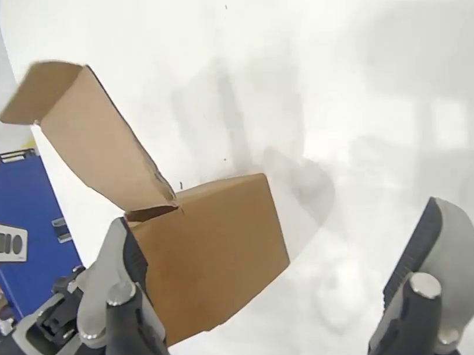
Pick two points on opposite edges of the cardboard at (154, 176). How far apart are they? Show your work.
Physical span ≈ 17.3 cm
Opposite edges: (69, 63), (248, 301)
Span in pixels = √((248 - 69)² + (301 - 63)²) = 298 px
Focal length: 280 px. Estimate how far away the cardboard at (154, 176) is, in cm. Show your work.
Distance = focal length · physical span / span in pixels = 280 · 17.3 / 298 = 16.3 cm
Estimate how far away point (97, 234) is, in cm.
48.8
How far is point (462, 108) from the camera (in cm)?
13.1
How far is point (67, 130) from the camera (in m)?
0.153
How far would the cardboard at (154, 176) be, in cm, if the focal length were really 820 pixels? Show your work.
Distance = focal length · physical span / span in pixels = 820 · 17.3 / 298 = 47.6 cm
